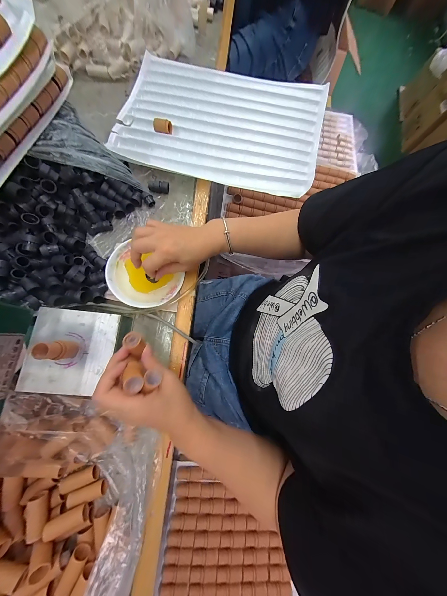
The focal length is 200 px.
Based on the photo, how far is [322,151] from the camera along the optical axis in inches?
29.17

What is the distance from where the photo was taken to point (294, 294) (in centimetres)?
25.7

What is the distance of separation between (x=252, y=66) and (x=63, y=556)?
4.441 feet

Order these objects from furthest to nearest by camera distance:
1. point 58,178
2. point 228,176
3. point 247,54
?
point 247,54
point 228,176
point 58,178

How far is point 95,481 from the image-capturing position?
0.954 feet

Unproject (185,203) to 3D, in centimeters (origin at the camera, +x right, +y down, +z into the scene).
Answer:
(-8.3, -20.5, 42.6)

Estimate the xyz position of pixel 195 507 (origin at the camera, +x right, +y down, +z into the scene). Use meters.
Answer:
(-0.064, 0.483, 0.449)

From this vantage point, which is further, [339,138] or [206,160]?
[339,138]

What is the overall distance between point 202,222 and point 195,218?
16mm

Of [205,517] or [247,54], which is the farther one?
[247,54]

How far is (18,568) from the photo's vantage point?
0.235m

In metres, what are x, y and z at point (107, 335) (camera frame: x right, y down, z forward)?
(-0.178, 0.057, 0.301)

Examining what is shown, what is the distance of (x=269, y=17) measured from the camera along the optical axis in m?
0.688

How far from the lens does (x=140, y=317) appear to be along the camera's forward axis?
362 mm

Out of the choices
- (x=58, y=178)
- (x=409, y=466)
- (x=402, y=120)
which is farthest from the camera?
(x=402, y=120)

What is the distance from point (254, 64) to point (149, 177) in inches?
29.46

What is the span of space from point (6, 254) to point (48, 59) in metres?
0.323

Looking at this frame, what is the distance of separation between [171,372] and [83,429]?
158 mm

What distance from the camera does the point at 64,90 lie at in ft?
1.168

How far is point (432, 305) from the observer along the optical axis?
140 mm

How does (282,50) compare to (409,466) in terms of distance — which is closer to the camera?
(409,466)

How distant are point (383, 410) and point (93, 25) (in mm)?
856

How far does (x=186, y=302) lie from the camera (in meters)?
0.356
